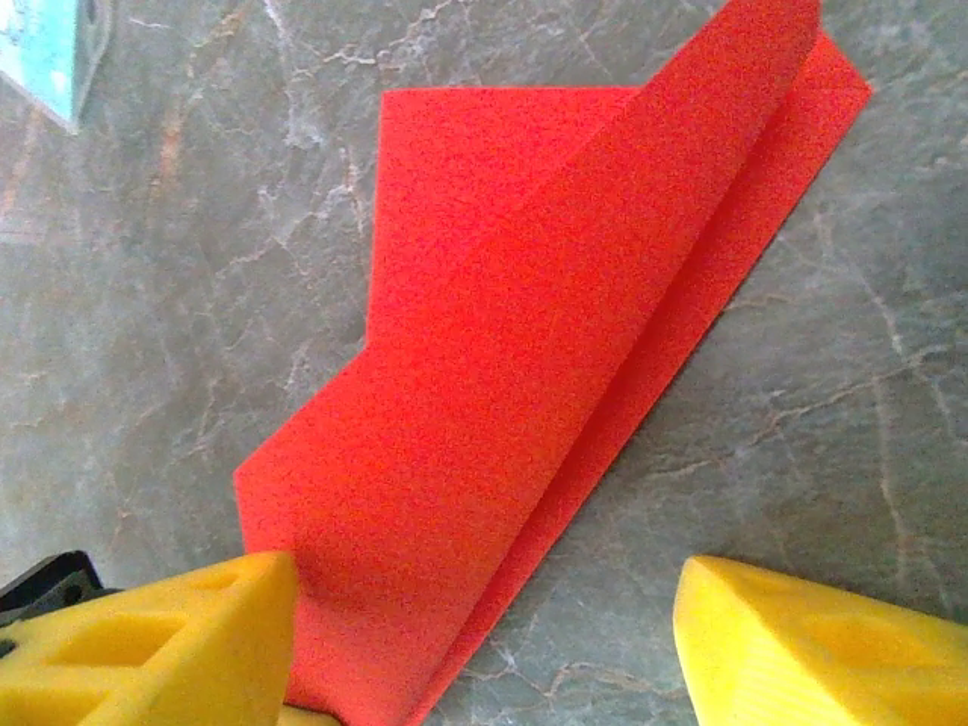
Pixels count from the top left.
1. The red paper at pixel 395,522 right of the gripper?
no
